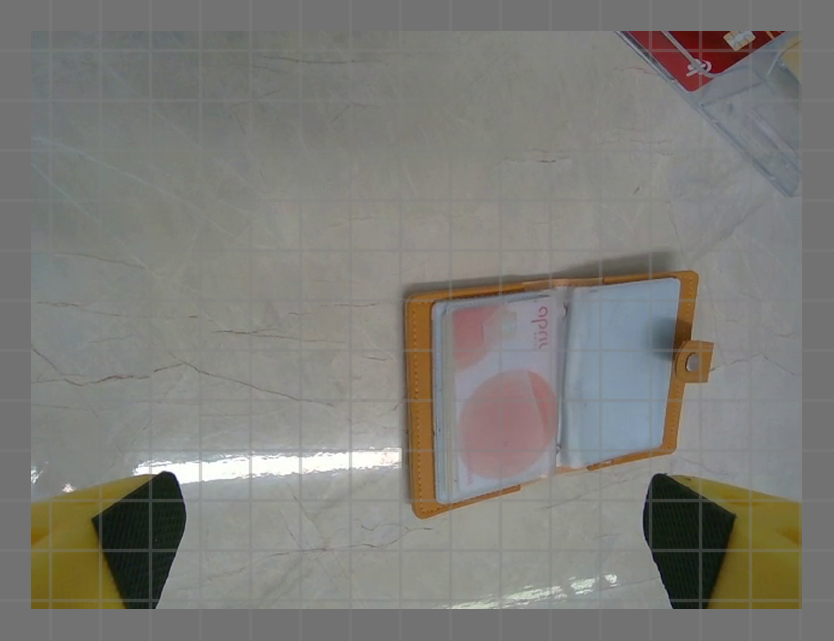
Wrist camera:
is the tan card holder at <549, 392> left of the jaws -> no
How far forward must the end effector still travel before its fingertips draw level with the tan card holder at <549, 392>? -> About 11.9 cm.
